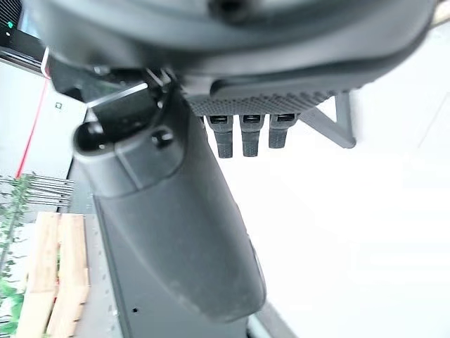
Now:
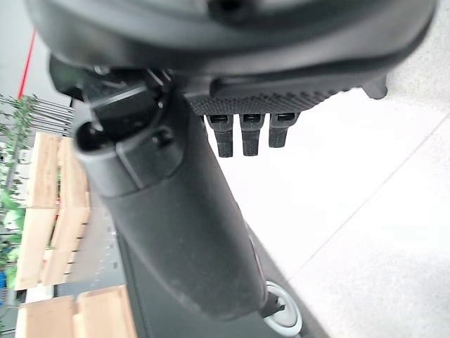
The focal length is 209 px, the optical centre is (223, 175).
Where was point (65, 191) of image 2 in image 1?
[64, 270]
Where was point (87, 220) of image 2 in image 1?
[85, 299]
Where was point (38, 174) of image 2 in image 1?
[38, 256]
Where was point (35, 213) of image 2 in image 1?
[33, 297]
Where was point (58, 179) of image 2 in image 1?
[57, 258]
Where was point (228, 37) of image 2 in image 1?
on the gripper
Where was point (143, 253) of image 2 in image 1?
on the gripper
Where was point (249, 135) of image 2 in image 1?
on the gripper
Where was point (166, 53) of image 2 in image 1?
on the gripper
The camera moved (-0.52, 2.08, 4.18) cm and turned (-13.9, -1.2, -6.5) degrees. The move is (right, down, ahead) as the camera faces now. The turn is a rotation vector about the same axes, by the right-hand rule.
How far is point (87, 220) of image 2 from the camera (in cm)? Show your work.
Same point in image 1: (85, 299)
Lens distortion: small
Corrected for the turn = (85, 299) rotated by (13.9, 1.2, 6.5) degrees = (95, 223)
Shift in x = 95 - 87 = 8 px, too small to triangulate
Depth by eye ≈ 61.1 cm
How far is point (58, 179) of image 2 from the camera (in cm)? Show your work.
Same point in image 1: (57, 258)
Lens distortion: small
Corrected for the turn = (57, 258) rotated by (13.9, 1.2, 6.5) degrees = (67, 185)
Shift in x = 67 - 58 = 9 px, too small to triangulate
Depth by eye ≈ 64.4 cm
